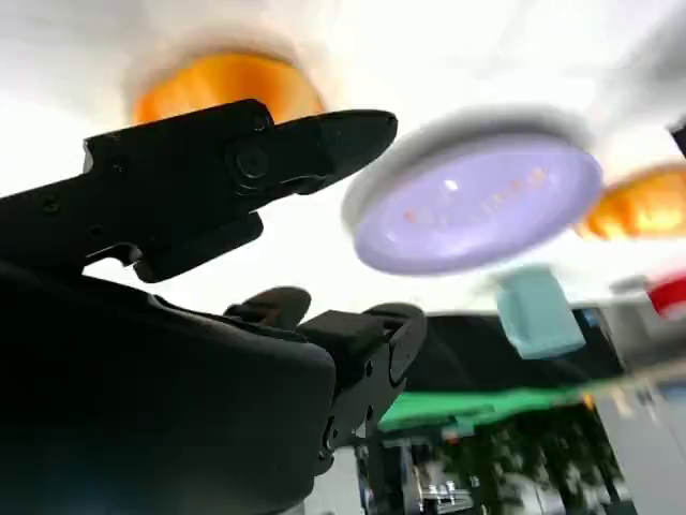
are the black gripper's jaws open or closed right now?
the gripper's jaws are open.
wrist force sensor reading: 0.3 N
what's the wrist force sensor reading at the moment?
the wrist force sensor reads 0.3 N.
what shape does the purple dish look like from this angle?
a long oval
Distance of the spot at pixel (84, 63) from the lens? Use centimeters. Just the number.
19.3
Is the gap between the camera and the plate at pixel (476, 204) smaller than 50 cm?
Yep
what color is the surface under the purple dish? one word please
white
